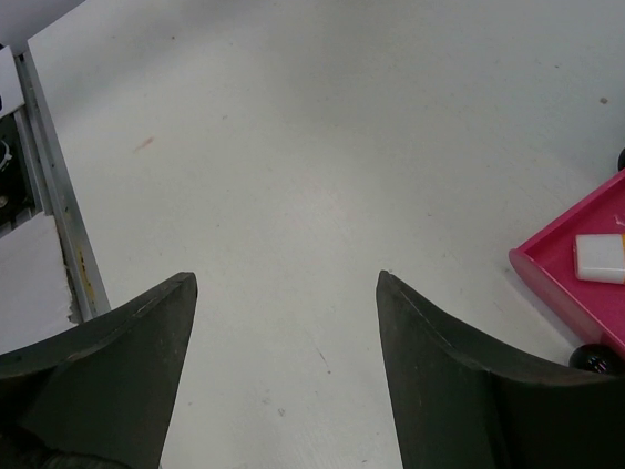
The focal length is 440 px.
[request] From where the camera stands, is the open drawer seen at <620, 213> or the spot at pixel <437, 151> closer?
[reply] the open drawer seen at <620, 213>
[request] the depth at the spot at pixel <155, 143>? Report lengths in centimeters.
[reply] around 51.8 centimeters
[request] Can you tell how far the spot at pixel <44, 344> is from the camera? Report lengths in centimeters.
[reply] around 8.6 centimeters
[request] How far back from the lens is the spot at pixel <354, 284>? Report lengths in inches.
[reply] around 14.4 inches
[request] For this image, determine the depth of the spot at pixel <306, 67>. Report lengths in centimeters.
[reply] around 50.3 centimeters
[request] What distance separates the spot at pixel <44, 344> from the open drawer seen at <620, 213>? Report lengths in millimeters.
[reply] around 365 millimeters
